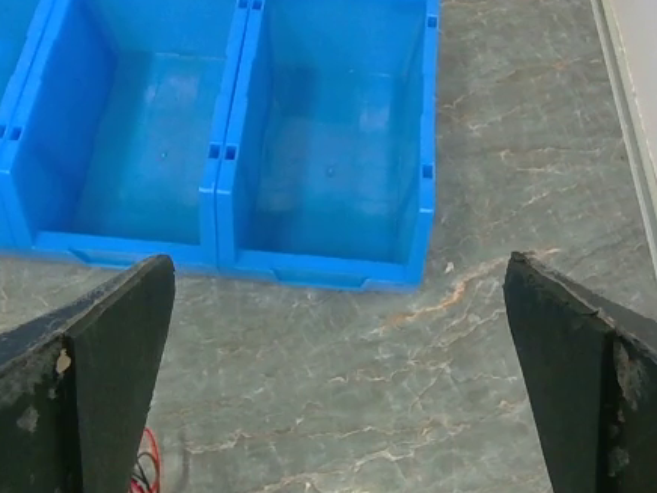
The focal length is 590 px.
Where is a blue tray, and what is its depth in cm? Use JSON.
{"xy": [109, 156], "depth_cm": 52.7}
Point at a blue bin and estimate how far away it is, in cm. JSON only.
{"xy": [326, 183], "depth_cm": 52.7}
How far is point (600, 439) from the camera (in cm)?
9.6
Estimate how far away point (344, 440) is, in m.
0.446
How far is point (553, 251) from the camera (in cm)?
51.8
